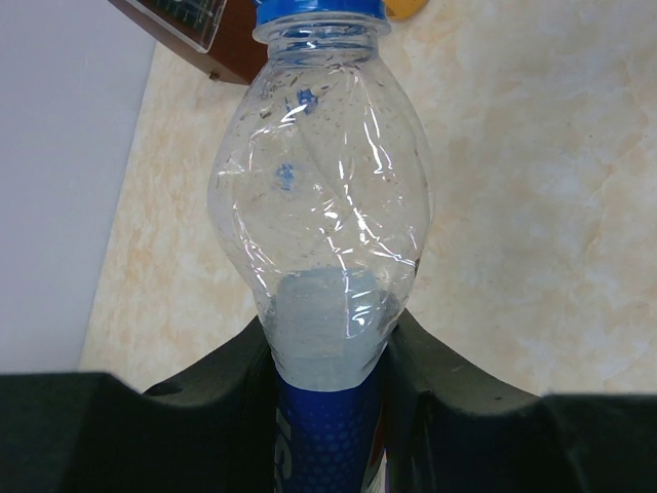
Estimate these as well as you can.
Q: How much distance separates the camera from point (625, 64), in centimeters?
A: about 27.3 cm
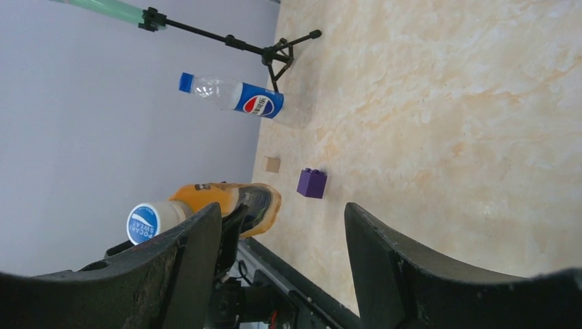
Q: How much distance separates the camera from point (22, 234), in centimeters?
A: about 63.1 cm
